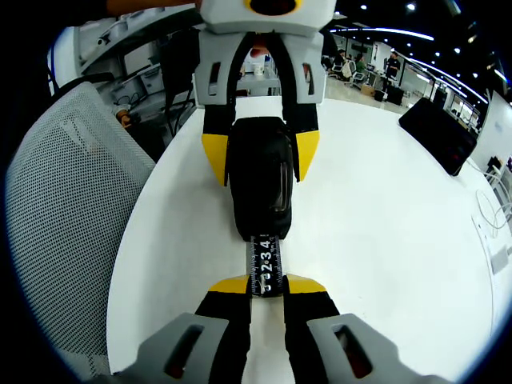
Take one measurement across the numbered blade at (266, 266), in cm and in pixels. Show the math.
Real size: about 2.3 cm
Edge pixels: (250, 266), (281, 266)
Size in the image = 281 - 250 = 31 px
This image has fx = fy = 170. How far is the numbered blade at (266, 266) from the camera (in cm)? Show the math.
Distance from the camera = focal length * real size / size in the image = 170 * 2.3 / 31 = 12.6 cm
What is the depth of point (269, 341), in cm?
9.0
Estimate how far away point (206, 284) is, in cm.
12.0
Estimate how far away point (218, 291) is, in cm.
7.9
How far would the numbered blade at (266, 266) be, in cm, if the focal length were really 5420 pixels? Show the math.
Distance from the camera = focal length * real size / size in the image = 5420 * 2.3 / 31 = 402.1 cm
